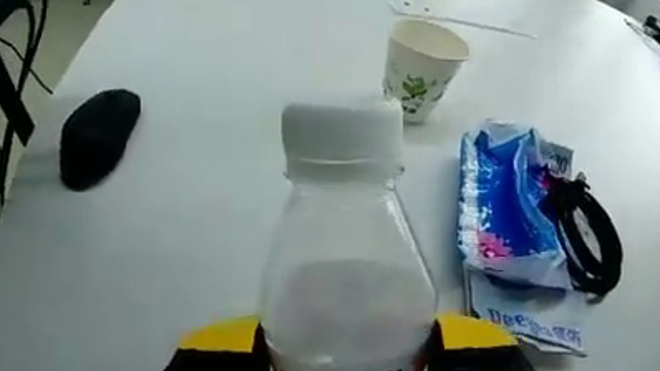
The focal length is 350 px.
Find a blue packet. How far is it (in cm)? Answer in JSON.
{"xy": [504, 204], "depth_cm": 24.8}
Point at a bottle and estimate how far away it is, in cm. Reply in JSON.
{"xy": [342, 317], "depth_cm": 7.7}
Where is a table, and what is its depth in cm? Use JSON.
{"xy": [223, 19], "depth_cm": 40.8}
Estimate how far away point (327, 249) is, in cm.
7.8
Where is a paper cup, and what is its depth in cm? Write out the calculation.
Location: (423, 68)
Edge pixels: (387, 48), (445, 87)
Size in pixels = √((445 − 387)² + (87 − 48)²) = 70 px
Real size ≈ 6.0 cm
Distance = focal length × real size / size in pixels = 350 × 6.0 / 70 = 30.0 cm
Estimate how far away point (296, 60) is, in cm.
36.7
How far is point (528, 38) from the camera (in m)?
0.549
